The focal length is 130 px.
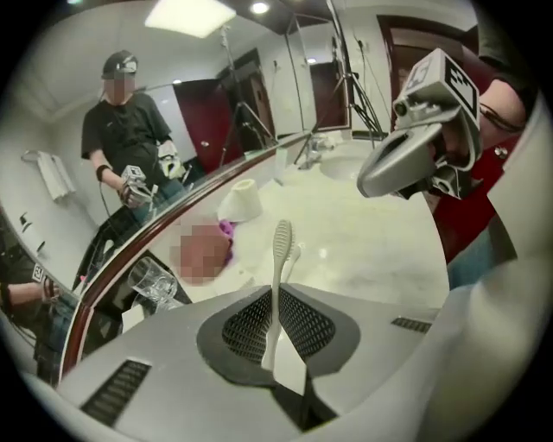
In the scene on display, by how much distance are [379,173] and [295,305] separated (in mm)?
128

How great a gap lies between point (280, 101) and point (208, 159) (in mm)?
1115

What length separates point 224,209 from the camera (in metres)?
0.356

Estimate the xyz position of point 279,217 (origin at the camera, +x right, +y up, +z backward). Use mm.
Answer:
(18, 1, -371)

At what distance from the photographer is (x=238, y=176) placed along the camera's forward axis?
42.1cm

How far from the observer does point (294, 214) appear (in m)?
0.369

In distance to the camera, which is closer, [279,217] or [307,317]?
[307,317]

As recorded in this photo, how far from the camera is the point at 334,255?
244 mm

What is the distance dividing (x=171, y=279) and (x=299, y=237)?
1.074 feet

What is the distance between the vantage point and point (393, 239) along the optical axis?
22.9cm

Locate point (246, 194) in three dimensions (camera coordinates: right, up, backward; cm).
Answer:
(-7.2, 6.5, -35.0)

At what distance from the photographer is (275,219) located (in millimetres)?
369

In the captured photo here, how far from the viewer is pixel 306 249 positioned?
27.2 centimetres

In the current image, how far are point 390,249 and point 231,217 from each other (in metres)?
0.399

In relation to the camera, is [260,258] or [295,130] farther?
[295,130]

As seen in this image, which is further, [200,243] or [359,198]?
[359,198]

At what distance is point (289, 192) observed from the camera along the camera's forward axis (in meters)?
0.469

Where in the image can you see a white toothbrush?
(279,277)
